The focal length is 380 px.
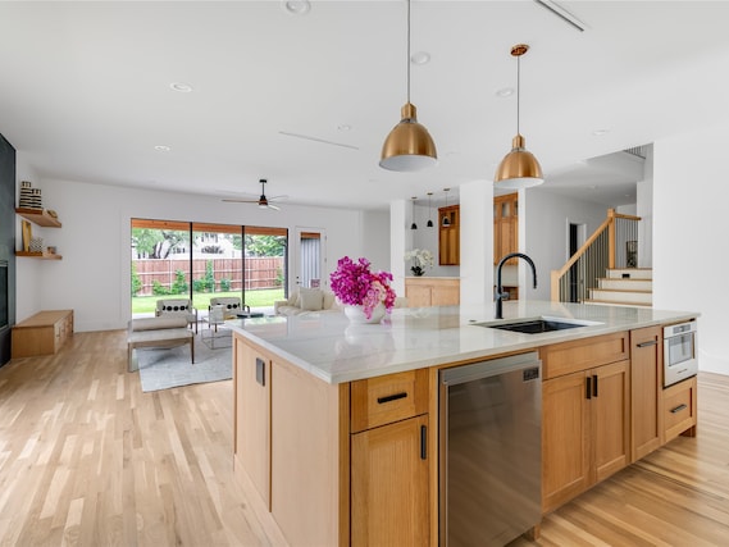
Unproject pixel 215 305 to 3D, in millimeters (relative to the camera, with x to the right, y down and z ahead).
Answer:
(-2620, 566, 6735)

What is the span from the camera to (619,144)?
181 inches

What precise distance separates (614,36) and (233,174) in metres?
5.30

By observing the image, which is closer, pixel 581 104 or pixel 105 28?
pixel 105 28

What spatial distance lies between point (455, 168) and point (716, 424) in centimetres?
422

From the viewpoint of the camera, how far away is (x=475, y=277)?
6699mm

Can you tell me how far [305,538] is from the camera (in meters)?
1.37

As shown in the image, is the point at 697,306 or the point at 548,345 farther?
the point at 697,306

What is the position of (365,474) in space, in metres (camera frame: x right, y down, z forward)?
(0.00, 0.64, 1.20)

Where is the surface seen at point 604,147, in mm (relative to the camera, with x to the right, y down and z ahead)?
(3014, -1578, 4741)

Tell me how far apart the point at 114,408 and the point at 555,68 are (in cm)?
445

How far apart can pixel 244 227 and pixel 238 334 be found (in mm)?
7140

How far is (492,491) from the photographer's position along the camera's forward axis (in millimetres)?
1482

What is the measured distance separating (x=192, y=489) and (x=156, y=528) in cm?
30

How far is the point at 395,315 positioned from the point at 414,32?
1812mm

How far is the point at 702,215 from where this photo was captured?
4.24 metres

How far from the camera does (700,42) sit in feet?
8.29

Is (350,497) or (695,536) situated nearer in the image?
(350,497)

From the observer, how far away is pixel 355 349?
1.46m

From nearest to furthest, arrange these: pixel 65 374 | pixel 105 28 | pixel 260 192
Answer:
pixel 105 28, pixel 65 374, pixel 260 192

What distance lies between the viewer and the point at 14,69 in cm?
297

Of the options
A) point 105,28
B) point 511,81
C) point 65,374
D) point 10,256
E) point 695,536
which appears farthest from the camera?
point 10,256

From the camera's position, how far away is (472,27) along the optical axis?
2.37m
